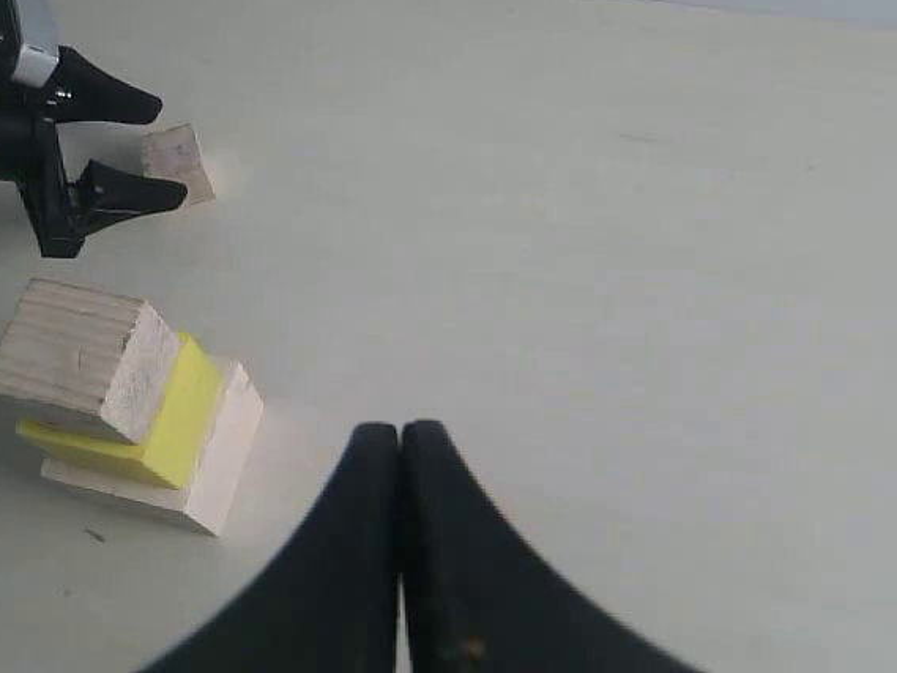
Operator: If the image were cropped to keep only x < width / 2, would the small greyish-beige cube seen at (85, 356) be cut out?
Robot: no
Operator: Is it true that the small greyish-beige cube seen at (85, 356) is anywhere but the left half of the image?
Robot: no
